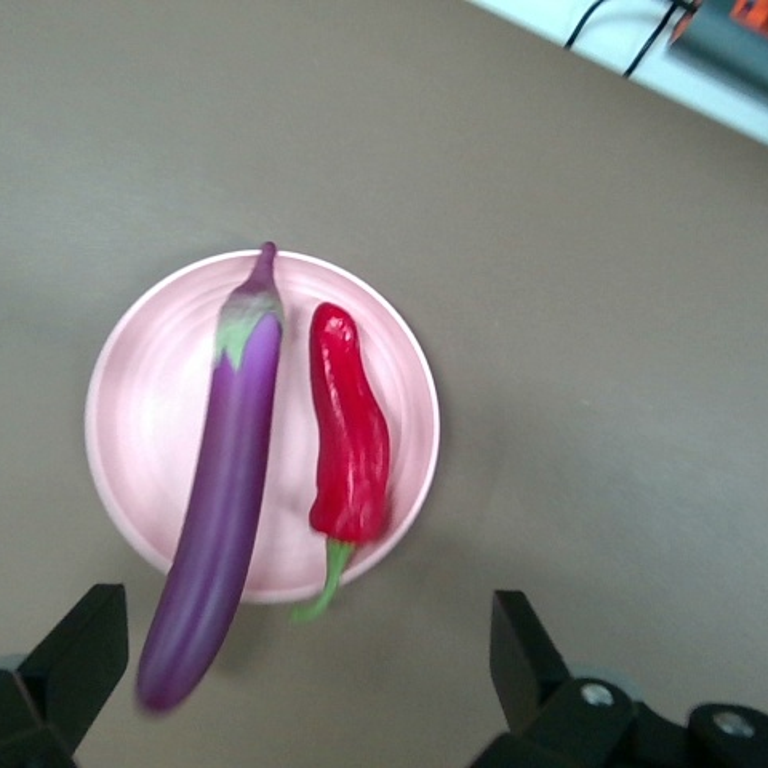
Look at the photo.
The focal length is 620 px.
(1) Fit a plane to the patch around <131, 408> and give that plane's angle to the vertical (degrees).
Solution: ~59°
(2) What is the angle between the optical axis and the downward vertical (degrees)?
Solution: ~4°
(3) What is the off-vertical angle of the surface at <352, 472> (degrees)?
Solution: ~82°
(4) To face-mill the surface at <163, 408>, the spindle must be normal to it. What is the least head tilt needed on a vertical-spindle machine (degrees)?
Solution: ~4°
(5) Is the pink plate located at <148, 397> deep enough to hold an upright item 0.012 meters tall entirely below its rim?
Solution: yes
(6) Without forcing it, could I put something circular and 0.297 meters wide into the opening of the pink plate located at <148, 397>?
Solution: no
